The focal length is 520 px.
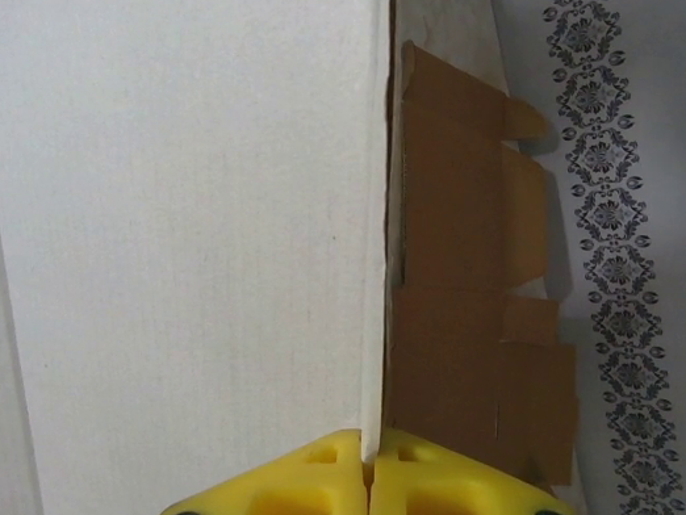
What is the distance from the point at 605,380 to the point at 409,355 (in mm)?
292

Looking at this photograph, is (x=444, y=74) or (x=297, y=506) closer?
(x=297, y=506)

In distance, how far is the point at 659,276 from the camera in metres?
0.499

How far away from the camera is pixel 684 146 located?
1.492ft

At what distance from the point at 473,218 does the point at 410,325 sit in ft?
0.415

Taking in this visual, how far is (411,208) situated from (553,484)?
33.7 cm

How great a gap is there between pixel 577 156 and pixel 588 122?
0.035 meters

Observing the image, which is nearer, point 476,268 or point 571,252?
point 476,268

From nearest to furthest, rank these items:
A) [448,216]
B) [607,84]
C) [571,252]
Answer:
[448,216] → [607,84] → [571,252]

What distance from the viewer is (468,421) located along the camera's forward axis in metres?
0.464

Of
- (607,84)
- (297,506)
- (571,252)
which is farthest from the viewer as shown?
(571,252)

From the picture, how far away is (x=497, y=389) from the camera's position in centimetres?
49.4

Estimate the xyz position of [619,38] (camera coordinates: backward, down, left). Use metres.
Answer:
(-0.469, -0.203, -0.257)

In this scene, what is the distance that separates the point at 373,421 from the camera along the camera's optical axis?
0.083 metres

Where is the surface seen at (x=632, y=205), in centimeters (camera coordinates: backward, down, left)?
(-50.0, -5.1, -28.7)

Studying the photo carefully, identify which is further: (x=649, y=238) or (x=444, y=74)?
(x=649, y=238)

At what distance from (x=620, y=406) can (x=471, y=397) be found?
0.221 metres

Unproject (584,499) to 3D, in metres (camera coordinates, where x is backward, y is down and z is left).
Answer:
(-0.618, 0.298, -0.296)

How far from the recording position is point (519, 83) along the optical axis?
543 millimetres

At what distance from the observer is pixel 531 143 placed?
55.5 centimetres

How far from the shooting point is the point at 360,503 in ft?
0.213

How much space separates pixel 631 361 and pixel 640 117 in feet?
0.838

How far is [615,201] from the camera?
1.674 feet
